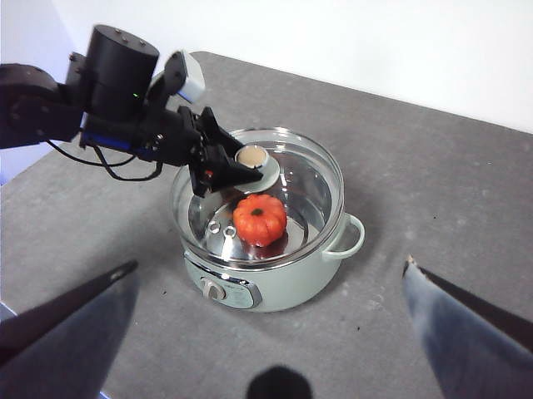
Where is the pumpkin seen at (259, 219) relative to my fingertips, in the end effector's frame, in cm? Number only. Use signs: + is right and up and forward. [-1.9, -15.0, 37.2]
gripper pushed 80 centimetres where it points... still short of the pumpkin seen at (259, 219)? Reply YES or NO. NO.
